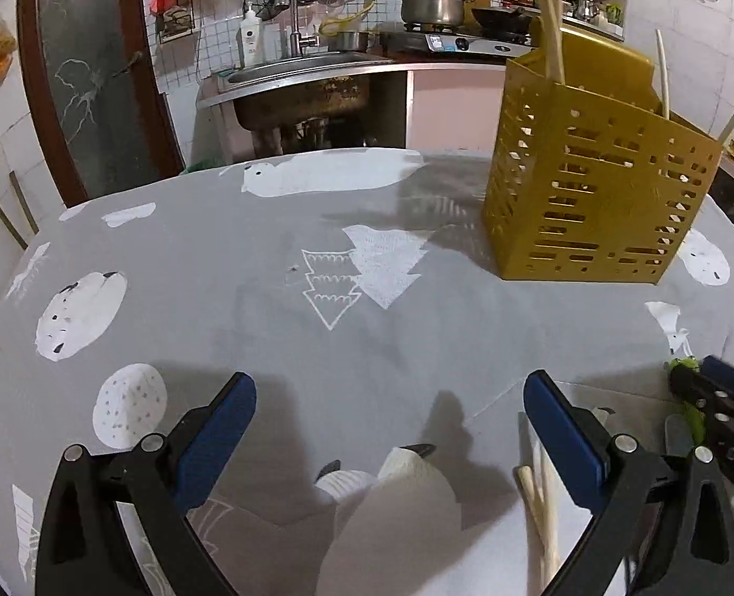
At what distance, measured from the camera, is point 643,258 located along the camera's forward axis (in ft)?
0.559

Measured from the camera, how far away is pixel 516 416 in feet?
0.453

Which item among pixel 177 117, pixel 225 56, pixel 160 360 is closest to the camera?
pixel 160 360

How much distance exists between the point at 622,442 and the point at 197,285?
9.26 inches

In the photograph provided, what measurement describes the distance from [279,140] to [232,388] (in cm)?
138.5

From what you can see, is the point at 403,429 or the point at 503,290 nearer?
the point at 403,429

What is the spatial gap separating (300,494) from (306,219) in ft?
0.618

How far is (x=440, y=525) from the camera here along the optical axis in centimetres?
11.0

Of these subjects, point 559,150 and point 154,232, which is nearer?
point 559,150

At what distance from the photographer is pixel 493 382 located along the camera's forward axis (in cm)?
15.1

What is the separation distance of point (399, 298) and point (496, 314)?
0.057 meters

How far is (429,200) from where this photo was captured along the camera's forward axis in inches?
9.94

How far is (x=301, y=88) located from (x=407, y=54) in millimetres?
452

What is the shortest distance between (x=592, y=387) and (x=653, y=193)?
12.4cm

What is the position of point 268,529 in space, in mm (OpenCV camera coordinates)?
(-44, 100, 110)

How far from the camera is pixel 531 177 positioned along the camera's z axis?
0.146m

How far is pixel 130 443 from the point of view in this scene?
0.424 ft

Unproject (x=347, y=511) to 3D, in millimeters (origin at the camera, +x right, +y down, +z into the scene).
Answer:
(-10, 90, 117)

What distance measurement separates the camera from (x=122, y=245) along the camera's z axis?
0.240m

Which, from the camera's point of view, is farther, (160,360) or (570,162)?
(160,360)

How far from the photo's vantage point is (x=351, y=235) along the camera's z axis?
227 millimetres

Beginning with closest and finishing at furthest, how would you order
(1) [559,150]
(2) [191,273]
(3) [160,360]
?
(1) [559,150] < (3) [160,360] < (2) [191,273]

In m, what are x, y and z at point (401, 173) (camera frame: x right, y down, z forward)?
(0.030, -0.113, 0.281)
